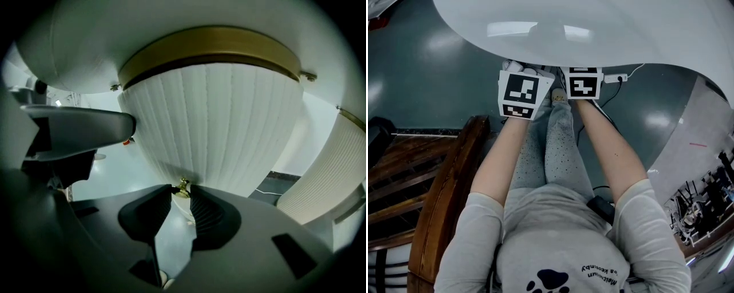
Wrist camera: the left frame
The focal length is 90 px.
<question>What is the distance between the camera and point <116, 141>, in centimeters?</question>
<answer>6.5 cm</answer>
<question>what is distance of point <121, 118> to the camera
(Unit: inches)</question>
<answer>2.4 in</answer>
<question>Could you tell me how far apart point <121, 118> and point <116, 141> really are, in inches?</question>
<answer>0.8 in</answer>
